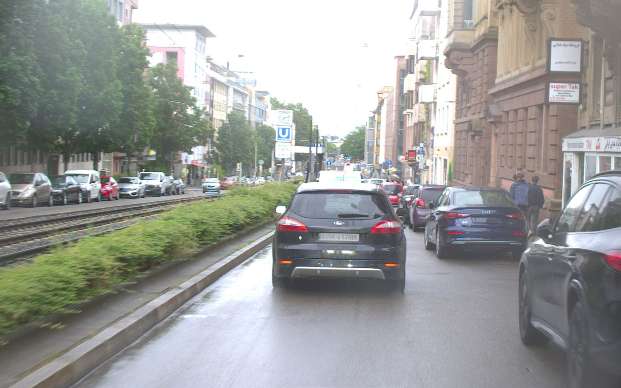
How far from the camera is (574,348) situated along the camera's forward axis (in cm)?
818

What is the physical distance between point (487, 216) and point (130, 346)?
12634 millimetres

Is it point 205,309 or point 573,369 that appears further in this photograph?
point 205,309

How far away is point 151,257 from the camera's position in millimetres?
14254

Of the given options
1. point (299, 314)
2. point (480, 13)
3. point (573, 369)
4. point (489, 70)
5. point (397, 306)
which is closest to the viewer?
point (573, 369)

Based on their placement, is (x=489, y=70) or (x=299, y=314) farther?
(x=489, y=70)

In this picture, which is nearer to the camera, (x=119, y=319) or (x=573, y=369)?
(x=573, y=369)

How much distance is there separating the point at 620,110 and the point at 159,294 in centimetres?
1494

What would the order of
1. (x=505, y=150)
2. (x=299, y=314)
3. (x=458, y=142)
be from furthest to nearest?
(x=458, y=142) → (x=505, y=150) → (x=299, y=314)

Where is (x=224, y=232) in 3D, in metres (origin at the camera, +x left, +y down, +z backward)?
(1.55, 0.77, -20.50)

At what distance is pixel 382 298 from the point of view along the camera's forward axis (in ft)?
45.4

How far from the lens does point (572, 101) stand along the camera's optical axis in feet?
87.2

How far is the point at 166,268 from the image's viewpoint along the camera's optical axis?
13987 millimetres

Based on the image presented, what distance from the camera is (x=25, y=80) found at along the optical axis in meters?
50.9

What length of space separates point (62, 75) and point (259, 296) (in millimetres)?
47482

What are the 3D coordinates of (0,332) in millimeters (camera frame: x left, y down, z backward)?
(2068, 954, -7442)

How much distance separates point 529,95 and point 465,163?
21748mm

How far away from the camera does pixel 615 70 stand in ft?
79.9

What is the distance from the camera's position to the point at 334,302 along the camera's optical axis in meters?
13.2

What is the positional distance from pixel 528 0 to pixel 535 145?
4998 millimetres

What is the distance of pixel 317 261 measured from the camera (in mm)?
13759

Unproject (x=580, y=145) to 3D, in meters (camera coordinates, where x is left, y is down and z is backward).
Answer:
(-6.45, -1.06, -26.33)

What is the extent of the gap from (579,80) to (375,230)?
57.6 ft
